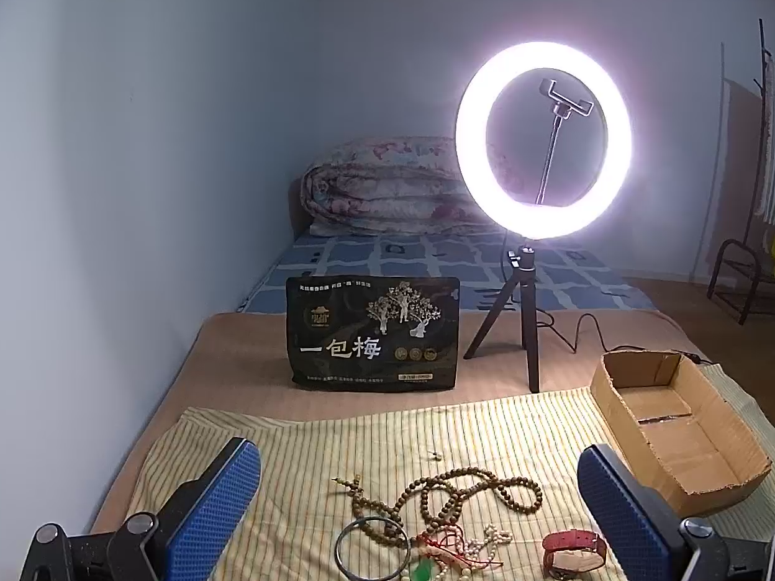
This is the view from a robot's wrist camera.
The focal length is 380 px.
### How far from the green pendant at pixel (421, 574) is the cardboard box at pixel (684, 442), in m? Answer in JSON.
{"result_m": 0.383}

### Any idea how wide the black printed bag at pixel (356, 333) is, in m? Answer in JSON.
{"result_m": 0.156}

### Along whichever side is longest, how long is the black printed bag at pixel (356, 333), in m? Answer in JSON.
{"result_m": 0.231}

### Find the distance between the cardboard box at pixel (684, 442) and the camera. (Unit: m) Answer in JSON.
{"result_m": 0.409}

